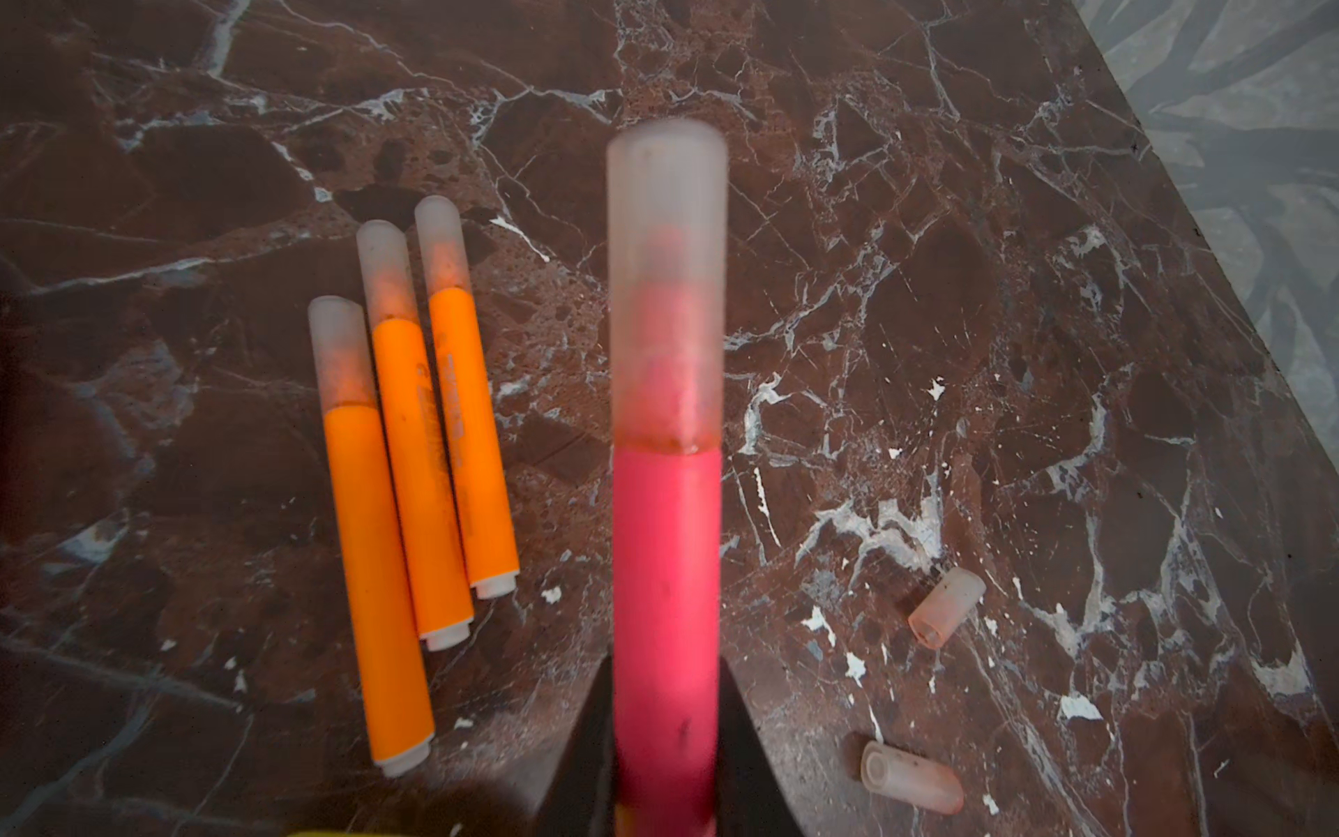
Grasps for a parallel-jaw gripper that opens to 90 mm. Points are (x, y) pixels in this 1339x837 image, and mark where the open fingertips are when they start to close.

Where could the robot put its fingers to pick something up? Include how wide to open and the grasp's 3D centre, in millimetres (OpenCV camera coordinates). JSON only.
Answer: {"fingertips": [[290, 472], [529, 429]], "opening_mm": 71, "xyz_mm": [-83, 10, 157]}

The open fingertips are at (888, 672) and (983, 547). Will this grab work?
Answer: Yes

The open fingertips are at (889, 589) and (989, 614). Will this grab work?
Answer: No

